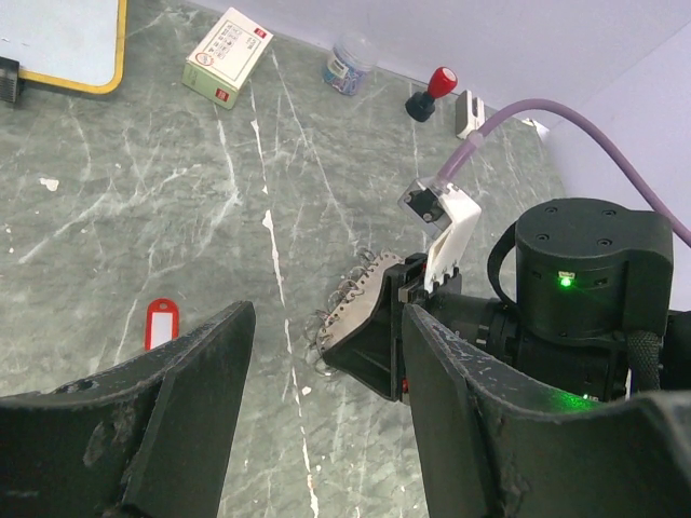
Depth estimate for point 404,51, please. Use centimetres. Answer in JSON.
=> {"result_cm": 64.8}
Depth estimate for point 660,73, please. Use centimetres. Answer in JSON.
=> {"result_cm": 71.0}
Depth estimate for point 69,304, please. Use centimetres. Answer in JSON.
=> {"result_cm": 29.4}
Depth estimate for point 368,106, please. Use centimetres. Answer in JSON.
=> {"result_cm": 58.0}
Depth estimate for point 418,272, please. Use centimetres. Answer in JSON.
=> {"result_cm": 29.0}
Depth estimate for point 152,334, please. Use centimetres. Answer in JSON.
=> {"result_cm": 31.0}
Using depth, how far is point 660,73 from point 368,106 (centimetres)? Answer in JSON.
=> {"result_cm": 53.0}
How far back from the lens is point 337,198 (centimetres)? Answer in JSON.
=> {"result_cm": 47.1}
